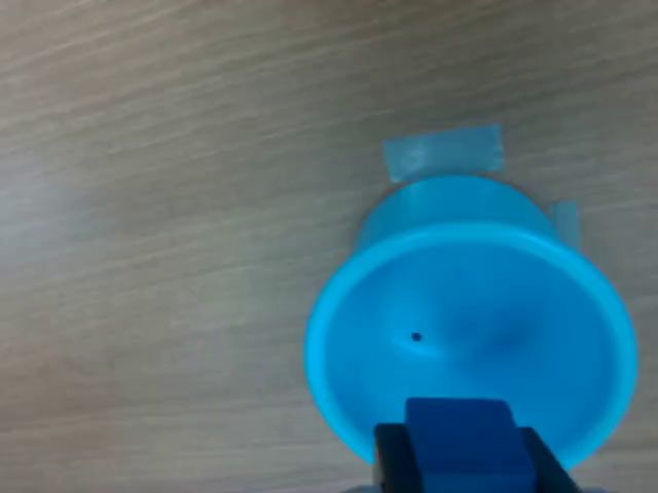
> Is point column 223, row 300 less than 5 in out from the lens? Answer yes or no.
No
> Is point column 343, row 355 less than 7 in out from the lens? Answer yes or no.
No
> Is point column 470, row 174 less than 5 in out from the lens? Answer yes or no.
No
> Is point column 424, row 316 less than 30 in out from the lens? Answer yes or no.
Yes
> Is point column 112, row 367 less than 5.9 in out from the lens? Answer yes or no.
No
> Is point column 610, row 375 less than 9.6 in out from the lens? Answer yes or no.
Yes
